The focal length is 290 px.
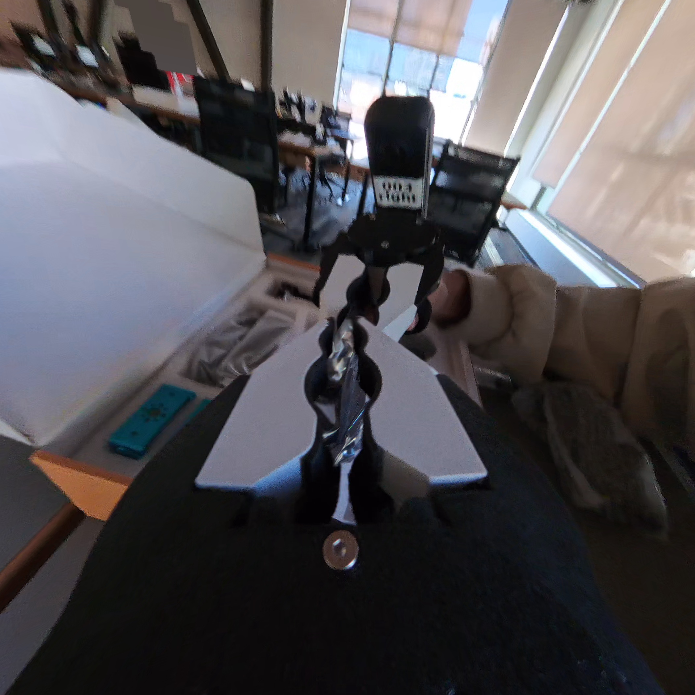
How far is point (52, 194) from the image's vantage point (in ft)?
1.09

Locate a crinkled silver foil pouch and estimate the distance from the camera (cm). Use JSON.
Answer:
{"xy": [348, 398], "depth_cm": 17.3}

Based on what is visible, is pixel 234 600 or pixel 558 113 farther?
pixel 558 113

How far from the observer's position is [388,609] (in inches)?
1.70

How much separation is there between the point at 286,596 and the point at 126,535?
0.111 ft

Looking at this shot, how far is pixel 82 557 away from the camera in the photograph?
0.652 feet

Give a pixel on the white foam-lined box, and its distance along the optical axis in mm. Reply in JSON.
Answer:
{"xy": [240, 319], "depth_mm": 324}

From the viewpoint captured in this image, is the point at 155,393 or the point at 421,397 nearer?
the point at 421,397

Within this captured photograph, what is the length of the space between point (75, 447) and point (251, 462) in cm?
19.7

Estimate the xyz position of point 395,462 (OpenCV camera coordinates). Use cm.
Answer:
(1.1, 2.7, 6.9)

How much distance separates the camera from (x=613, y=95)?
2986 mm

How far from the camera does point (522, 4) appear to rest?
13.336ft

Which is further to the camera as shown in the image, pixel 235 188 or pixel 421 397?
pixel 235 188

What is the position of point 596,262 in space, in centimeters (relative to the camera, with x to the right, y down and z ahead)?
(230.1, -78.4, 269.2)

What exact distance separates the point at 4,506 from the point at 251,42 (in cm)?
677.1

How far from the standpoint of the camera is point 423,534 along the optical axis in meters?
0.05

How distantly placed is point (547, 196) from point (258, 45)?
5.02 metres

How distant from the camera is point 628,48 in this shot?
2958 millimetres

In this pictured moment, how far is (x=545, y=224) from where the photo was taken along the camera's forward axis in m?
3.75
